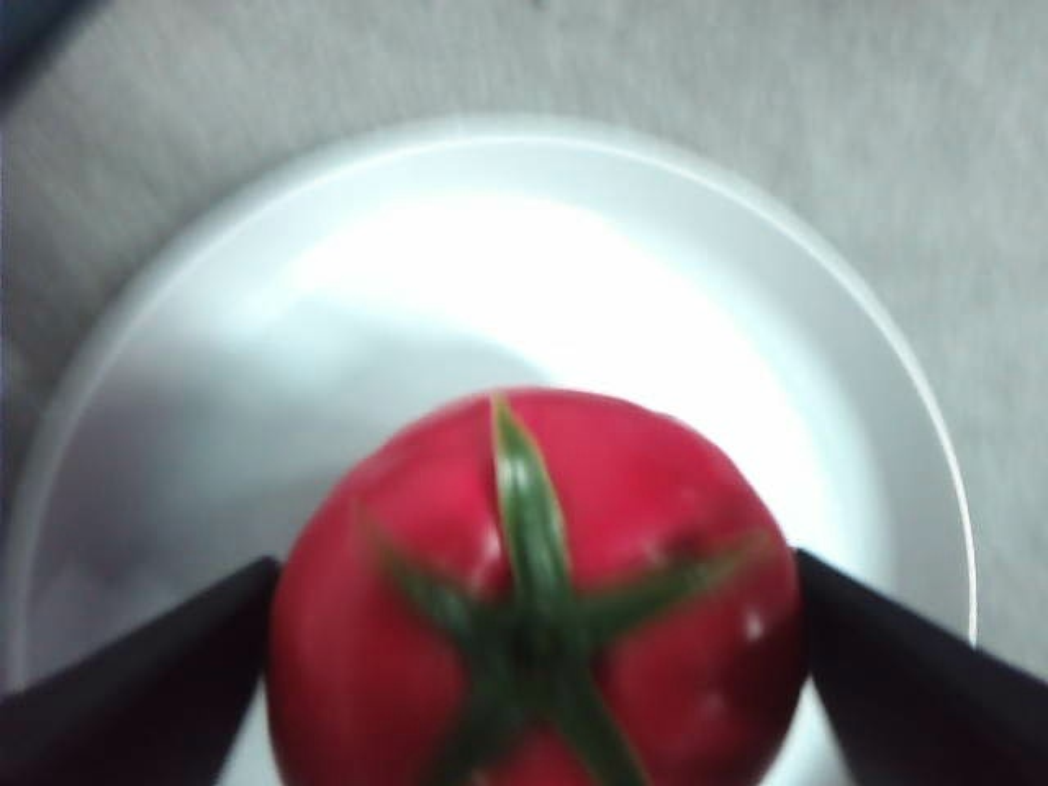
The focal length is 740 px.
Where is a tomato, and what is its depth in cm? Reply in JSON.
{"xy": [544, 593], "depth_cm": 9.5}
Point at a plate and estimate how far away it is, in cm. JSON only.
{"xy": [420, 266], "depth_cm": 16.1}
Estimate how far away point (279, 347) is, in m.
0.153
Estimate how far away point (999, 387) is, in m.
0.194
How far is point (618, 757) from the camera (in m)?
0.092
